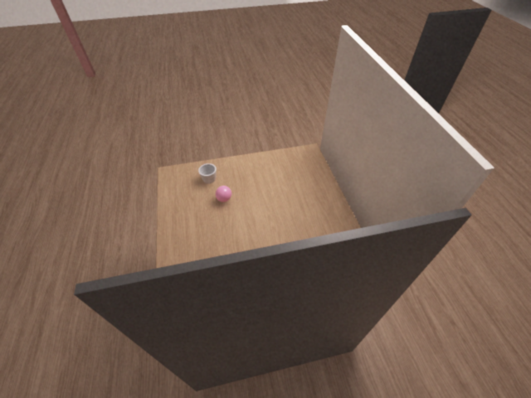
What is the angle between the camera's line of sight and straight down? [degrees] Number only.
40

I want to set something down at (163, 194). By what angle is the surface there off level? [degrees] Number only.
0

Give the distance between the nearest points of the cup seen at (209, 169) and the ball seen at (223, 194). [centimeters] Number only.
6.8

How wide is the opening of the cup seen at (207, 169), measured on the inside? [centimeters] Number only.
6.4

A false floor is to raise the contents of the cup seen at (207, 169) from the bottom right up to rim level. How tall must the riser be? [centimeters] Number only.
5.5

